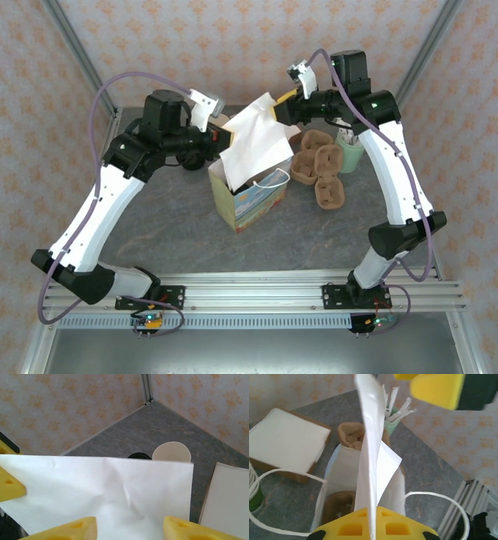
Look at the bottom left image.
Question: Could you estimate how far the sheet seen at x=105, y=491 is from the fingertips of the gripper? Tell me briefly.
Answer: The gap between the jaw tips and the sheet seen at x=105, y=491 is about 4.2cm.

